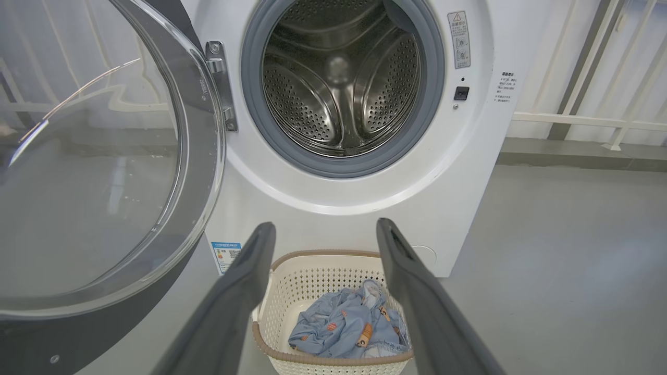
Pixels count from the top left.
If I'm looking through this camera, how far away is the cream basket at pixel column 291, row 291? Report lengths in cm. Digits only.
56
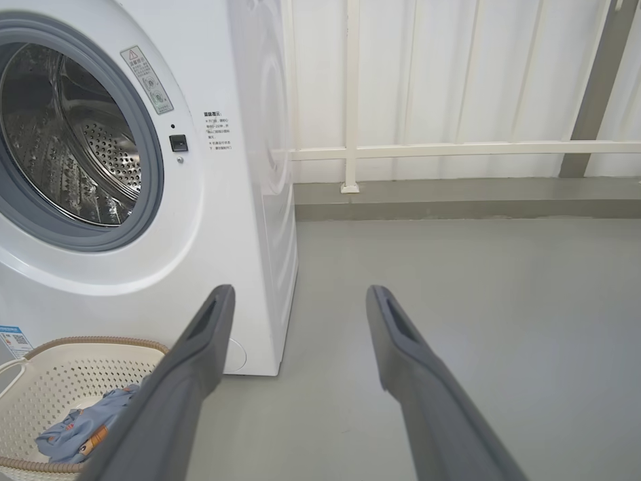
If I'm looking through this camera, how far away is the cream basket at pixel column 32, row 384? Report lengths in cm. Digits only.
52
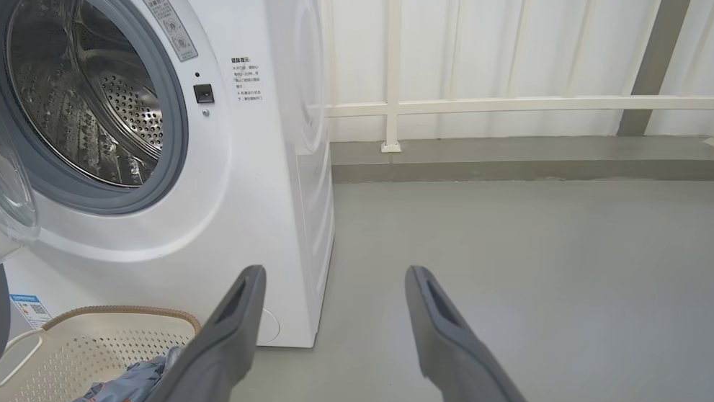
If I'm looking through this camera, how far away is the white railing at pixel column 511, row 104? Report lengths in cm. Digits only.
122
